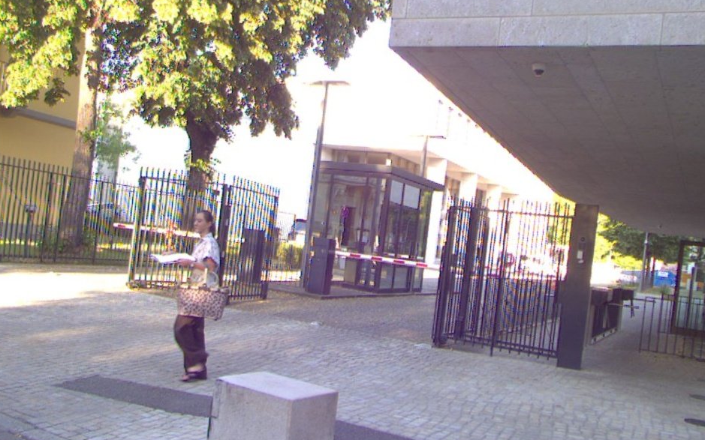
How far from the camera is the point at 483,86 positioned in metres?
7.61

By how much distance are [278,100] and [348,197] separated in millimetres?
16358

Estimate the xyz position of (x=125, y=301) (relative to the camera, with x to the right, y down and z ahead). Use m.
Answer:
(-3.72, 1.29, 12.03)

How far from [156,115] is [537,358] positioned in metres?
14.5

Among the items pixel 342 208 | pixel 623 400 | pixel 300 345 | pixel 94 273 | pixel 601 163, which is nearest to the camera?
pixel 623 400

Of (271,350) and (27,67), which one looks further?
(27,67)

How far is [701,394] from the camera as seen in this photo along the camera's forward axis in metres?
8.77

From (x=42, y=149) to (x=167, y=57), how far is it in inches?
285

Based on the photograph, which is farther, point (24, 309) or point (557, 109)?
point (24, 309)

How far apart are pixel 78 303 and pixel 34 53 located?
909 cm

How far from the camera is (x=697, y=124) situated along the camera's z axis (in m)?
8.15

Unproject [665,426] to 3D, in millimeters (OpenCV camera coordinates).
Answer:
(2868, 1828, 6766)

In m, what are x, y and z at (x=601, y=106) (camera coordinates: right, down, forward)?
(2.63, -1.15, 7.92)

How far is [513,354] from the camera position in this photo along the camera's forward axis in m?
10.8

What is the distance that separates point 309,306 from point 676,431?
836 centimetres

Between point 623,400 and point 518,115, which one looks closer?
point 623,400

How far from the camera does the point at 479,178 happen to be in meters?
67.9

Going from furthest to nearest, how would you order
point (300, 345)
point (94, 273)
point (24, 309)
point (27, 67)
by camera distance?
point (27, 67) > point (94, 273) > point (24, 309) > point (300, 345)

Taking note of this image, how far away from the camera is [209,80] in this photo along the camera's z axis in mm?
21320

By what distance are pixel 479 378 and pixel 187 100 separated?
48.2 feet

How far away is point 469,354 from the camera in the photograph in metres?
10.4

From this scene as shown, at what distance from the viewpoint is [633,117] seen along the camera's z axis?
8.14 metres

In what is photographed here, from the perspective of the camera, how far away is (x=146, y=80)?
19.3m
